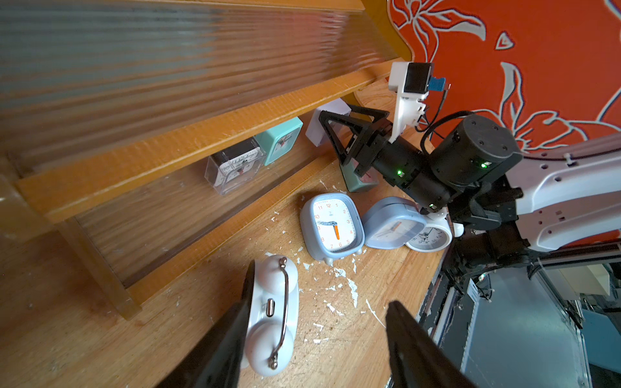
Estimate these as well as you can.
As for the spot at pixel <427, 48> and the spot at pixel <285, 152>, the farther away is the spot at pixel <427, 48>.
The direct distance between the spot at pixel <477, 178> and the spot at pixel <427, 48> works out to six hundred sixteen millimetres.
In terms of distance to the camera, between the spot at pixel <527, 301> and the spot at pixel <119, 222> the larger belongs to the spot at pixel <527, 301>.
